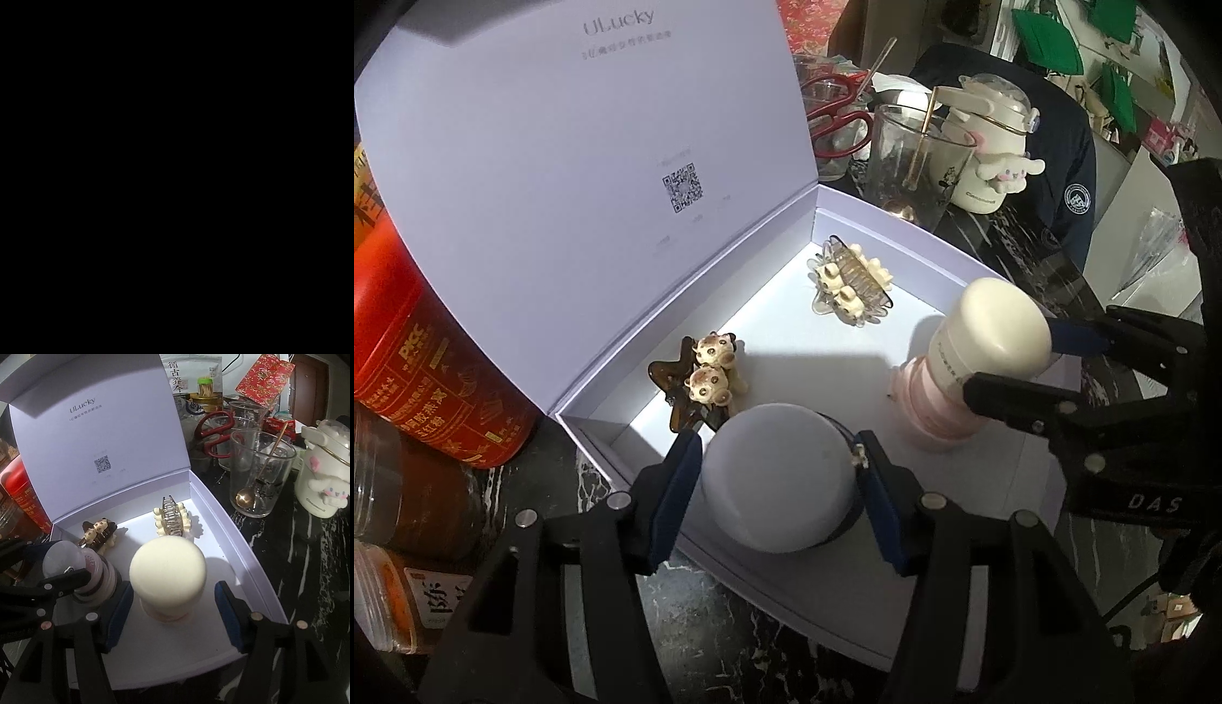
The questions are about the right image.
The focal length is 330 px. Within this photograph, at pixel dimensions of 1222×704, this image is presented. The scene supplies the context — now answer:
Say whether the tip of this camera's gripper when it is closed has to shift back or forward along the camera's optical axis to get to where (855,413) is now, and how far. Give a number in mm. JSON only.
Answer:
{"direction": "forward", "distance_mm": 60}

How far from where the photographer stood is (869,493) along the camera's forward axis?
9.4 centimetres

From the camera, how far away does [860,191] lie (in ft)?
1.07

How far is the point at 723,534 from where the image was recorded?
0.15 metres

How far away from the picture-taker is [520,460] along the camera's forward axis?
0.16m

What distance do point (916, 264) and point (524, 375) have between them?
24.2 cm

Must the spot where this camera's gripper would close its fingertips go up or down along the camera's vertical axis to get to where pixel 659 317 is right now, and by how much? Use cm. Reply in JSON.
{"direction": "up", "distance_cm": 4.9}

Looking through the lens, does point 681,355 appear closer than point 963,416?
No

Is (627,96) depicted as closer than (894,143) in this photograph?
Yes

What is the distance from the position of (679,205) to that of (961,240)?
0.28m

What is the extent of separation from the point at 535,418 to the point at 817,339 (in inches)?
7.74

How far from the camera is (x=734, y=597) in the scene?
135 millimetres

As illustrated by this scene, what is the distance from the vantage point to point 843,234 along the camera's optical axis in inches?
9.50

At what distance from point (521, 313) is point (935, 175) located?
27.1cm

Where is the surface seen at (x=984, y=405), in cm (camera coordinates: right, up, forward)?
(8.6, -2.5, 11.8)

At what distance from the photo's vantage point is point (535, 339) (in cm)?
10.8

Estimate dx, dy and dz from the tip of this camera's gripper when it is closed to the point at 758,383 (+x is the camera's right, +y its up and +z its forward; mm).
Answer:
(-11, 13, 68)

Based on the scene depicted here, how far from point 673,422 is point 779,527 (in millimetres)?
85

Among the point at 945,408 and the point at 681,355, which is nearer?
the point at 945,408

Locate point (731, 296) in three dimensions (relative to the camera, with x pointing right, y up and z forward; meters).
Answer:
(-0.029, 0.032, 0.206)

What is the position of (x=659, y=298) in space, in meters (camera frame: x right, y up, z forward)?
(-0.057, 0.024, 0.153)

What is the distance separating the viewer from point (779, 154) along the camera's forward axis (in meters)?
0.18

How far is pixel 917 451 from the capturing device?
6.99 inches

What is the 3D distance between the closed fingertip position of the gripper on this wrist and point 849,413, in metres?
0.07

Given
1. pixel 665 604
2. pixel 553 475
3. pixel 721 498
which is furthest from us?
pixel 553 475

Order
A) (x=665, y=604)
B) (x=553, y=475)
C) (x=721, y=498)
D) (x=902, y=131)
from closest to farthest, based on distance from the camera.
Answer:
(x=721, y=498) < (x=665, y=604) < (x=553, y=475) < (x=902, y=131)

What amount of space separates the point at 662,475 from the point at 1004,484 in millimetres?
200
